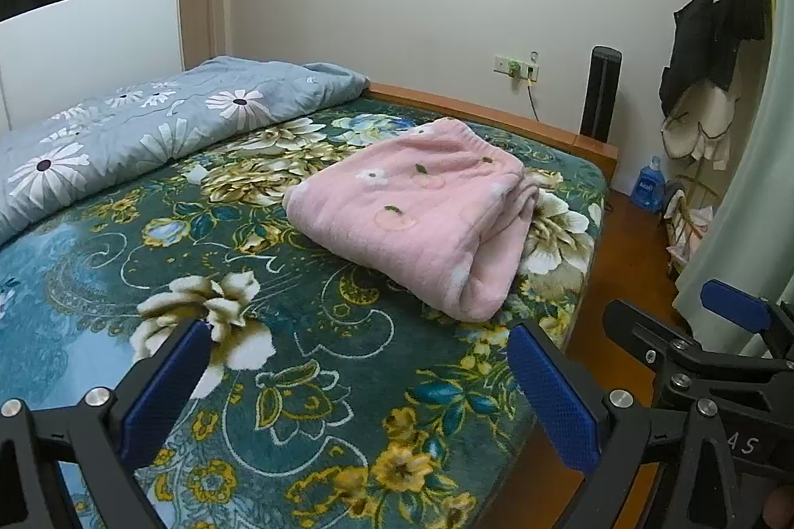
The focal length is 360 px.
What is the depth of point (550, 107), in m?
1.673
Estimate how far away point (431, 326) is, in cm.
32.5
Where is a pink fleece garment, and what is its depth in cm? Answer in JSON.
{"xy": [411, 213], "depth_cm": 35.1}
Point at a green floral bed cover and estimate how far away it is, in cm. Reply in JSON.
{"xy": [292, 387], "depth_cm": 26.6}
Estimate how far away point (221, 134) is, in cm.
70.6
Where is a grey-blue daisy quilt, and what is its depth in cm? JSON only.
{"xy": [76, 159], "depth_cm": 51.7}
